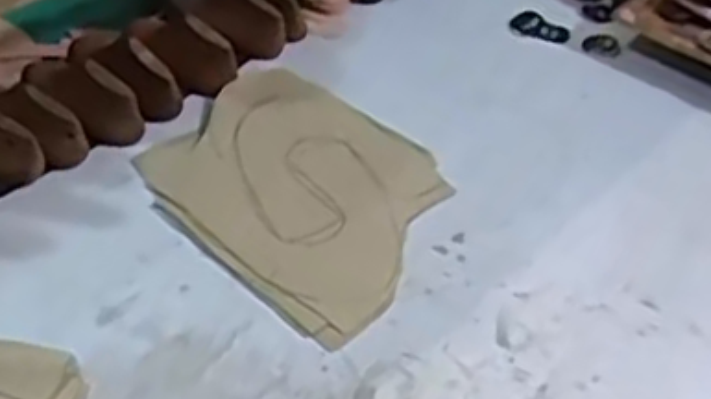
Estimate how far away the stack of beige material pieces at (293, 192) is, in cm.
90.2
